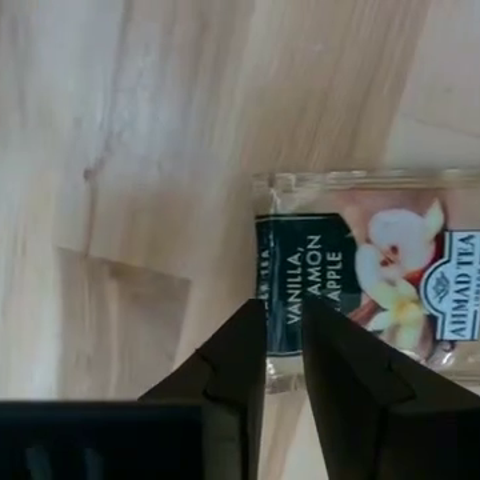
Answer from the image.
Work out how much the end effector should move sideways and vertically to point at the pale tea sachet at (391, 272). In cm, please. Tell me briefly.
Move 3.1 centimetres right and 0.6 centimetres up to align with the pale tea sachet at (391, 272).
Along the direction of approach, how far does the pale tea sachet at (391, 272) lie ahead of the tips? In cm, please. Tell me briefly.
Estimated 1.6 centimetres.
